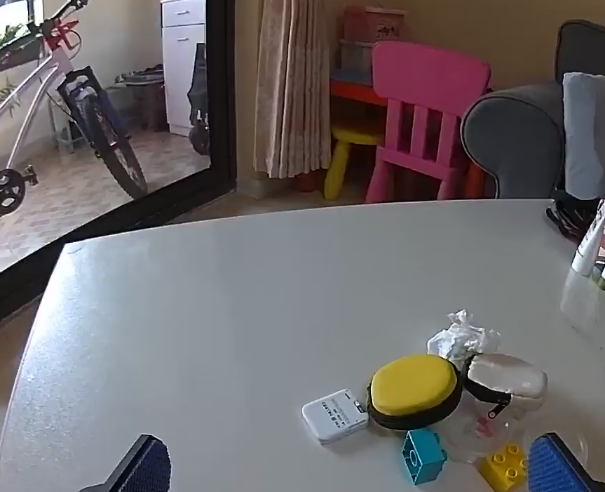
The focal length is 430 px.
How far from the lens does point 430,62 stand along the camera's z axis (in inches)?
45.44

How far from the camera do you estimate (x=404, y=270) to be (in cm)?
52.3

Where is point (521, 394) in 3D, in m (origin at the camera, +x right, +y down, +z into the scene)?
(0.175, 0.115, 0.299)

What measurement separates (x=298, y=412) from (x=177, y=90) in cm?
222.3

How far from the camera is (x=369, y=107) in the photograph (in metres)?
1.642

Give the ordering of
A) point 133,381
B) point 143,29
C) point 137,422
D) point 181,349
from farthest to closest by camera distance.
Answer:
point 143,29 > point 181,349 > point 133,381 > point 137,422

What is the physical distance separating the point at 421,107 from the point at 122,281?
3.446 ft

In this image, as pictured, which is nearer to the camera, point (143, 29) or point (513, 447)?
point (513, 447)

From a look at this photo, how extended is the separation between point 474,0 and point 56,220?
180.9 cm

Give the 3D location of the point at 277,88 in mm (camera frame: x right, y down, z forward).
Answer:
(-96, -548, 1425)

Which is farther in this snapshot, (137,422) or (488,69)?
(488,69)

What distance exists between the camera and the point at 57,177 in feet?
5.137

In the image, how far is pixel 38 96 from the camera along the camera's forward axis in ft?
4.256

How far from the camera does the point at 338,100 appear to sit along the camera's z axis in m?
1.606

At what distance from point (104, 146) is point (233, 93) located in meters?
0.517

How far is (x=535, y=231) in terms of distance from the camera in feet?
2.051

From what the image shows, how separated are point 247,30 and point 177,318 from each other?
1.299m

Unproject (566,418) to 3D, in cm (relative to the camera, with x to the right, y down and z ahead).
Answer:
(24.5, 15.3, 32.2)

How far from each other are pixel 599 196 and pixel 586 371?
508 millimetres

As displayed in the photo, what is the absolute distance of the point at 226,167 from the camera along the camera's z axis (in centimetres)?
170.4

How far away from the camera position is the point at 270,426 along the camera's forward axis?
33.3 centimetres

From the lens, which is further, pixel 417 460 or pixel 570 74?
pixel 570 74

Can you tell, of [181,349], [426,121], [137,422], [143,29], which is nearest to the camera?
[137,422]
